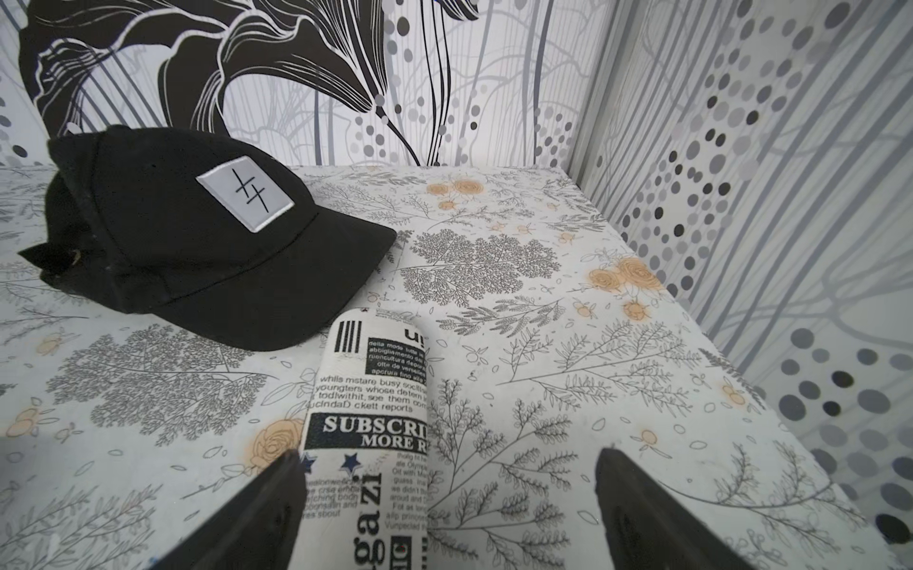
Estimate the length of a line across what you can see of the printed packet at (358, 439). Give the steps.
Physical size ≈ 5.8 cm
Opposite edges: (302, 438), (429, 441)
Apparent size = √((429 - 302)² + (441 - 438)²) = 127 px
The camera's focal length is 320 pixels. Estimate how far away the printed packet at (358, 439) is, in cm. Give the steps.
Depth = focal length · physical size / apparent size = 320 · 5.8 / 127 = 14.6 cm
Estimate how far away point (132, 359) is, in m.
0.207
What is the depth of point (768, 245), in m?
0.256
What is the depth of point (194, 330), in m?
0.220
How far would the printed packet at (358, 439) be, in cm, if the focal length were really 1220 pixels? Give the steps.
Depth = focal length · physical size / apparent size = 1220 · 5.8 / 127 = 55.7 cm
